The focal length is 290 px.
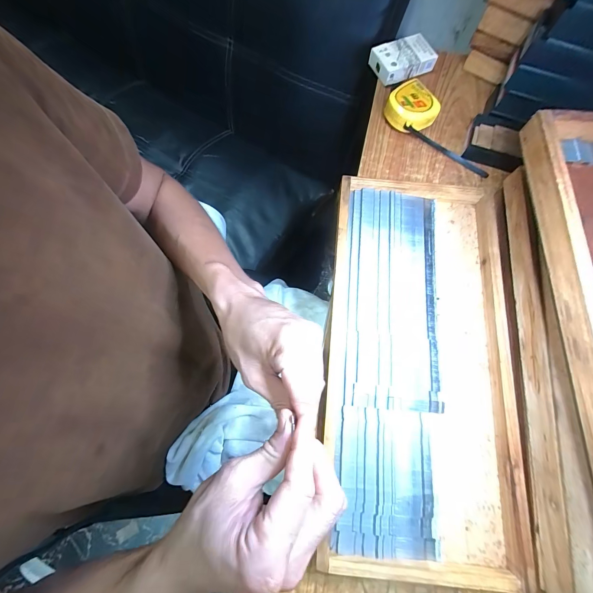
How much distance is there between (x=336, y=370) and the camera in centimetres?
32.3

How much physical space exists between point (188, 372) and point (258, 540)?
0.230m

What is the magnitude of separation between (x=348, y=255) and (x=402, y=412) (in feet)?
0.624

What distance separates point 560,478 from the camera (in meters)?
0.250

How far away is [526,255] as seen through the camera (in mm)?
321

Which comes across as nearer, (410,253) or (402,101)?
(410,253)

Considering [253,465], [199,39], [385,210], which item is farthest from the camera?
[199,39]

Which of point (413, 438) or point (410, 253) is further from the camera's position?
point (410, 253)

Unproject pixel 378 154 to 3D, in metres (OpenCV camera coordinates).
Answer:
(0.121, -0.209, 0.423)

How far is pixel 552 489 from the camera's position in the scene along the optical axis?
0.255 metres

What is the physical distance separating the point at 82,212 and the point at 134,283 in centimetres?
6.9

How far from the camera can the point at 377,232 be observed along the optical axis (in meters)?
0.372

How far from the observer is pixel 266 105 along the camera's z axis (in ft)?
2.708

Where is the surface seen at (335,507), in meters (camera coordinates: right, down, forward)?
(0.025, 0.136, 0.185)

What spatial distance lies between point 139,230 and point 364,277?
25.2 centimetres

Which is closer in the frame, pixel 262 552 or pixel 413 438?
pixel 262 552

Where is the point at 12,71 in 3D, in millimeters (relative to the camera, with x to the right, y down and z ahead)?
(-181, -143, 187)

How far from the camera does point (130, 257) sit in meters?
0.272

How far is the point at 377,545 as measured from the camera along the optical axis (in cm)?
27.7

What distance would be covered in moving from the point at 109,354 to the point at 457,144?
519 millimetres

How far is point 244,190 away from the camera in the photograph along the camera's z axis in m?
0.785

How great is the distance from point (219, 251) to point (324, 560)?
1.041 ft

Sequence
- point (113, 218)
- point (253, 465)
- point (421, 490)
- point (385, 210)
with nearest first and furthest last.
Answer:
point (253, 465) → point (113, 218) → point (421, 490) → point (385, 210)
